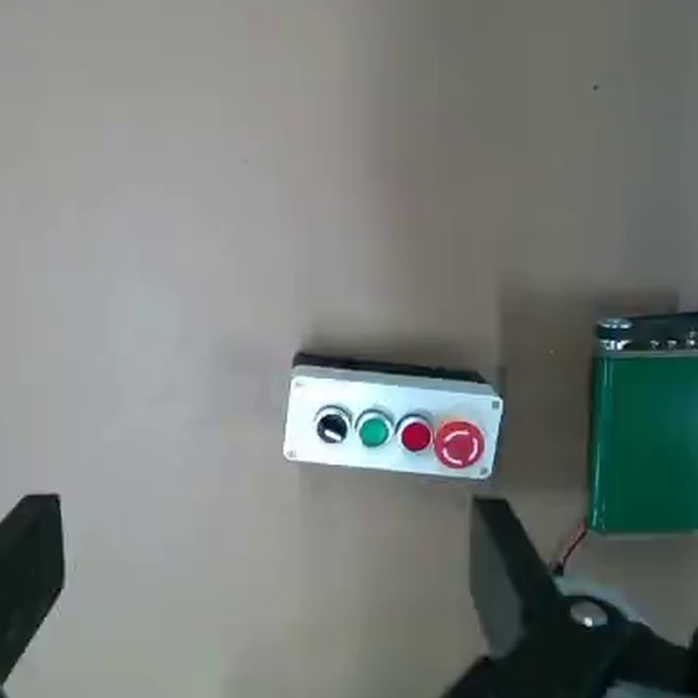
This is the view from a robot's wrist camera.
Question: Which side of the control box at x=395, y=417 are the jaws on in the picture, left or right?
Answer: left

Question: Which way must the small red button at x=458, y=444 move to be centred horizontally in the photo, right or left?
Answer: left

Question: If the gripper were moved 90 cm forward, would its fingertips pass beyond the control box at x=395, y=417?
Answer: Yes.

